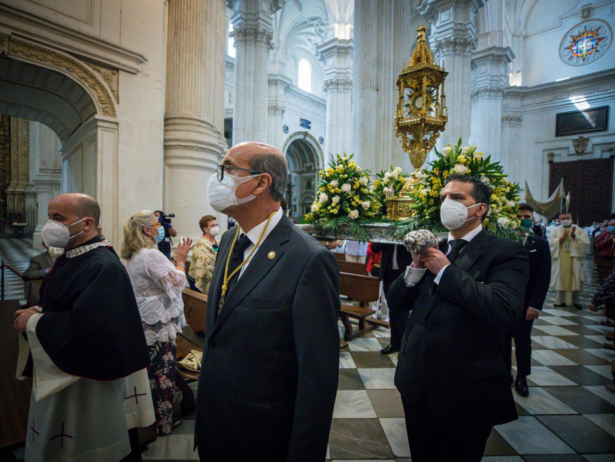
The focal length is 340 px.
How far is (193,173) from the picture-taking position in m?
6.61

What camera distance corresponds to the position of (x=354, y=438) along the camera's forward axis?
2.90m

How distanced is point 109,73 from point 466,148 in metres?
5.22

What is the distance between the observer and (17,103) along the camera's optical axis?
5534 millimetres

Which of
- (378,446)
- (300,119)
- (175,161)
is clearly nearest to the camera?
(378,446)

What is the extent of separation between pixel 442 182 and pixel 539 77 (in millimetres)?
26146

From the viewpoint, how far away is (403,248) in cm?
459

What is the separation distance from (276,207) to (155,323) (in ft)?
6.09

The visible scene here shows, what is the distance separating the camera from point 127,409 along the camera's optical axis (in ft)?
7.28

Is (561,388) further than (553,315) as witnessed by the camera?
No

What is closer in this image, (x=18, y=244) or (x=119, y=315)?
(x=119, y=315)

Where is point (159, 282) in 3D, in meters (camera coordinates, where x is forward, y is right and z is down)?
(2.82, -1.21, 0.42)

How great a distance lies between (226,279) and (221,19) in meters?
7.71

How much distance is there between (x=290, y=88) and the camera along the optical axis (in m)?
26.3

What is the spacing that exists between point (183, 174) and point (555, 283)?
27.9ft

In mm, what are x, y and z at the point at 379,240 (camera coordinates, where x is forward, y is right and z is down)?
(3942, 826, 111)

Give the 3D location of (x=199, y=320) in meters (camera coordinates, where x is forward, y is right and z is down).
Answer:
(3.97, -1.25, 1.04)

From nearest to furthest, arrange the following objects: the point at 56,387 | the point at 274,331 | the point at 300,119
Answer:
1. the point at 274,331
2. the point at 56,387
3. the point at 300,119

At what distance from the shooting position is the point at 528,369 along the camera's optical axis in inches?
147

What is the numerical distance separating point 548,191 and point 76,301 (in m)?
26.6

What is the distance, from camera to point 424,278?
209 centimetres

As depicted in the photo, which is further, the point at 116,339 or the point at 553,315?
the point at 553,315

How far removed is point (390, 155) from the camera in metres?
10.1
